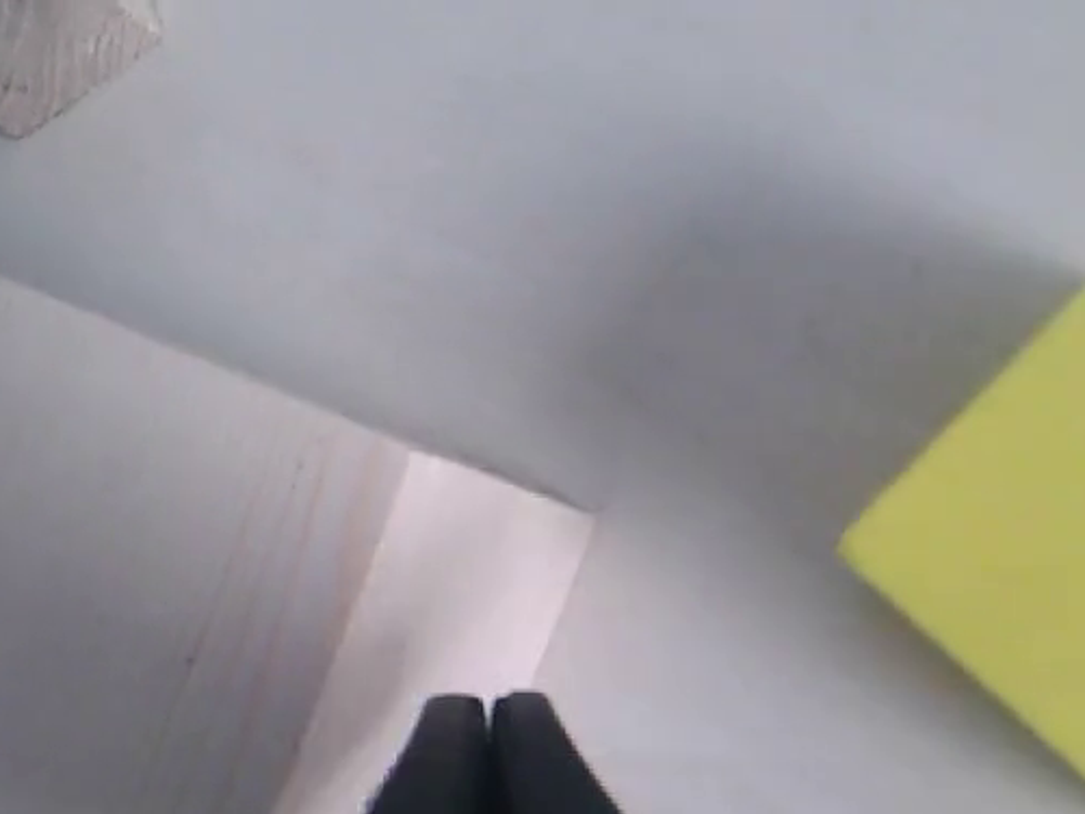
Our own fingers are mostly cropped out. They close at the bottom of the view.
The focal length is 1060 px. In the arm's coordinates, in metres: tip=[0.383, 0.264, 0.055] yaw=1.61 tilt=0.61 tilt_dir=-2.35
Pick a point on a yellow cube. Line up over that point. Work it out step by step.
Yellow cube: at (1053, 587)
Where the gripper would land: (661, 697)
Error right in the picture ≈ 0.057 m
Error up in the picture ≈ 0.023 m
Picture right, in the arm's axes = (cos(yaw), sin(yaw)) = (cos(1.61), sin(1.61)) = (-0.039, 0.999)
Picture up, in the arm's axes = (-sin(yaw), cos(yaw)) = (-0.999, -0.039)
Move = error right × picture right + error up × picture up = 0.057 × (-0.039, 0.999) + 0.023 × (-0.999, -0.039) = (-0.025, 0.056) m
Target = tip + move = (0.383, 0.264) + (-0.025, 0.056) = (0.358, 0.320) m
Length of the move = √((-0.025)² + 0.056²) = 0.061 m
Lined up to begin with (within 0.02 m)? 0.061 ≥ 0.02, so no
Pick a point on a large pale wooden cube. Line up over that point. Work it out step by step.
Large pale wooden cube: at (157, 628)
Where the gripper would land: (661, 697)
Error right in the picture ≈ -0.045 m
Error up in the picture ≈ 0.014 m
Picture right, in the arm's axes = (cos(yaw), sin(yaw)) = (cos(1.61), sin(1.61)) = (-0.039, 0.999)
Picture up, in the arm's axes = (-sin(yaw), cos(yaw)) = (-0.999, -0.039)
Move = error right × picture right + error up × picture up = -0.045 × (-0.039, 0.999) + 0.014 × (-0.999, -0.039) = (-0.012, -0.046) m
Target = tip + move = (0.383, 0.264) + (-0.012, -0.046) = (0.371, 0.218) m
Length of the move = √((-0.012)² + (-0.046)²) = 0.048 m
Lined up to begin with (within 0.02 m)? 0.048 ≥ 0.02, so no
